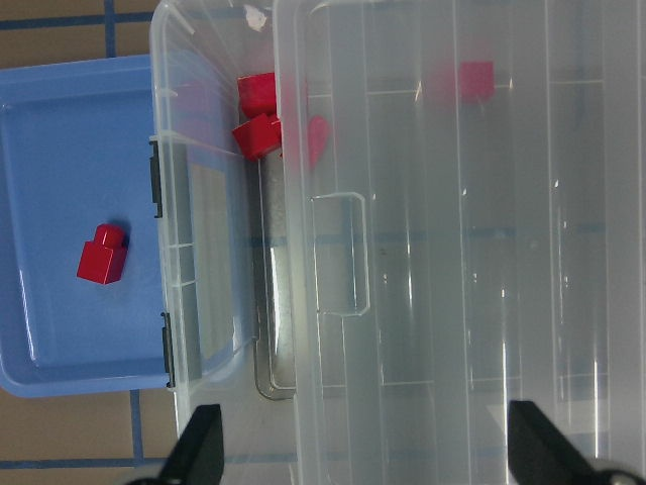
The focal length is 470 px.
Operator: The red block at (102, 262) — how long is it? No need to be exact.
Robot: 60 millimetres
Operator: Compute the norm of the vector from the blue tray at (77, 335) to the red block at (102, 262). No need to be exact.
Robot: 97 millimetres
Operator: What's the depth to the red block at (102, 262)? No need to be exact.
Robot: 469 millimetres
